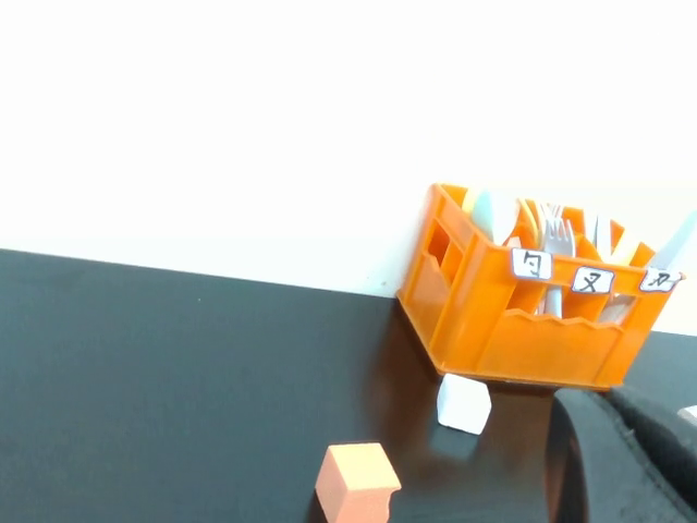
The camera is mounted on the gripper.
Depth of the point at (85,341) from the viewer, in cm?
Looks like 49.8 centimetres.
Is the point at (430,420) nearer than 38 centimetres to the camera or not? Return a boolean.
False
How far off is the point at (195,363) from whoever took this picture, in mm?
The point at (195,363) sits about 508 millimetres away.
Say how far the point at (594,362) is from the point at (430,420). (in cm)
I get 19.2 centimetres.
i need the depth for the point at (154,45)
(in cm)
Roughly 53.5 centimetres.
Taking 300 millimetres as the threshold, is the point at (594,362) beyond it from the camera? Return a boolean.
True
